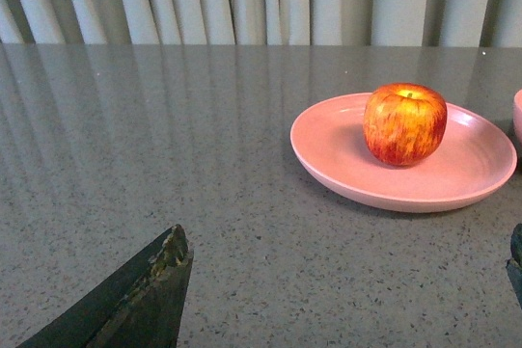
the plate at (472, 163) forward separation from fingertips along the approach axis ... 0.212 metres.
the plate at (472, 163) left-right relation to gripper ... Right.
fingertip plane to the apple ... 0.196 metres.
the apple side-to-side offset from the fingertips ... 0.068 metres to the right.
